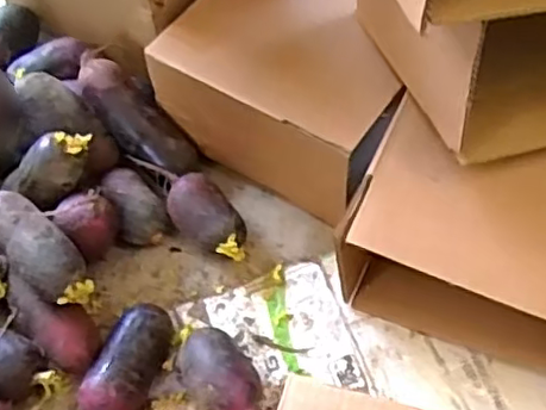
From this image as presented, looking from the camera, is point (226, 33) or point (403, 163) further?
point (226, 33)

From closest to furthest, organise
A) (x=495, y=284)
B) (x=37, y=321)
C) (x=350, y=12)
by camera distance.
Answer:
(x=495, y=284), (x=37, y=321), (x=350, y=12)

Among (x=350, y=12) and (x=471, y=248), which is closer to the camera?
(x=471, y=248)

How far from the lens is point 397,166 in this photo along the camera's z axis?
671mm

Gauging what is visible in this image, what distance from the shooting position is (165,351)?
28.13 inches

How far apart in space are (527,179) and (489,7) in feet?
0.690

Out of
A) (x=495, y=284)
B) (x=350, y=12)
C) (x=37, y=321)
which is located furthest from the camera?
(x=350, y=12)

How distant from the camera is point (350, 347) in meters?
0.721

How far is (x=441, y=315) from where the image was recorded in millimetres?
731

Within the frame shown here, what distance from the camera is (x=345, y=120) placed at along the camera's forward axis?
2.302ft

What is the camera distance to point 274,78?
0.725 m

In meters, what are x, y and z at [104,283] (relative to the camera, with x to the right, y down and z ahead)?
(-0.181, 0.083, 0.789)

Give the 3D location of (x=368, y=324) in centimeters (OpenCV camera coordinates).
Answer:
(9.6, 12.1, 73.3)

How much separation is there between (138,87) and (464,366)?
0.466 metres

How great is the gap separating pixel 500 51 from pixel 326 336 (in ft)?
1.052

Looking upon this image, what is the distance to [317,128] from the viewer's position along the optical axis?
69.5 centimetres

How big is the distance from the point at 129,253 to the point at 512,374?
41.9 centimetres

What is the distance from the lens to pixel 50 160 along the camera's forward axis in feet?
2.456

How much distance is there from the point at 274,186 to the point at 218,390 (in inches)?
9.79

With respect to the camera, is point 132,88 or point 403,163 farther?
point 132,88

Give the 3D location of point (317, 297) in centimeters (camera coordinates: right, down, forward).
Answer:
(4.6, 9.5, 75.3)

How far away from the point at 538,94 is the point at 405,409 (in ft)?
1.137

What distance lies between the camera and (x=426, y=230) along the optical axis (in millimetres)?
646
